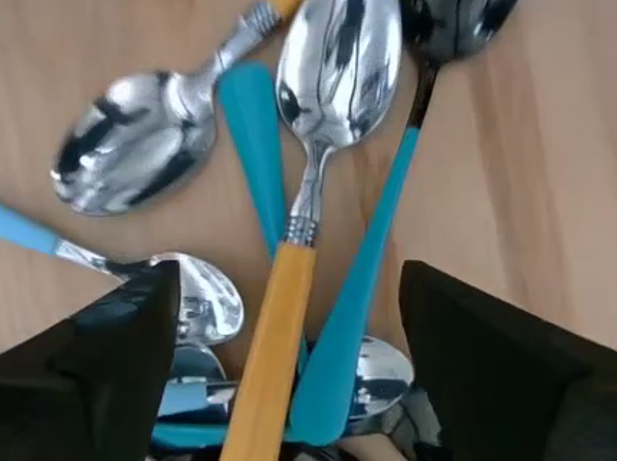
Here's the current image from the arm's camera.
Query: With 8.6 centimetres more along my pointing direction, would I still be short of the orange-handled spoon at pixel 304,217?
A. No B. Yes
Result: A.
